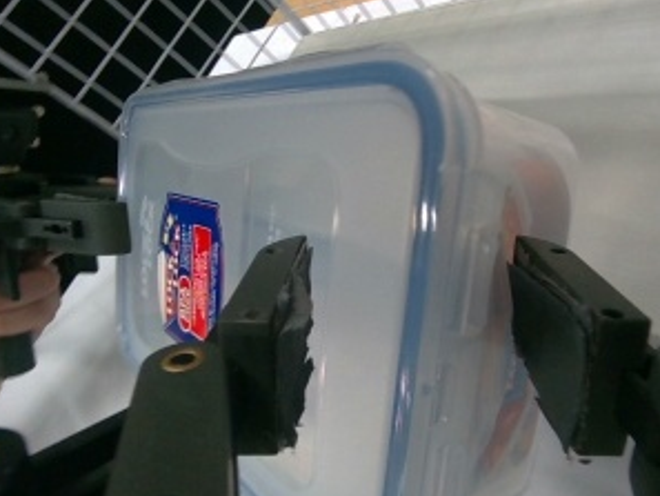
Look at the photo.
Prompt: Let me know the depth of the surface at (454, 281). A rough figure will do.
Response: 9 centimeters

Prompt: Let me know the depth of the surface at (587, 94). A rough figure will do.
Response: 18 centimeters

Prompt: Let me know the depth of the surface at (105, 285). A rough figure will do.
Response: 44 centimeters

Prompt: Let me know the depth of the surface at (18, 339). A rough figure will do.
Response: 27 centimeters

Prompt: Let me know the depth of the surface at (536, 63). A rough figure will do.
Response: 21 centimeters

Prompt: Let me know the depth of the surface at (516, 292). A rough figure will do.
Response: 9 centimeters

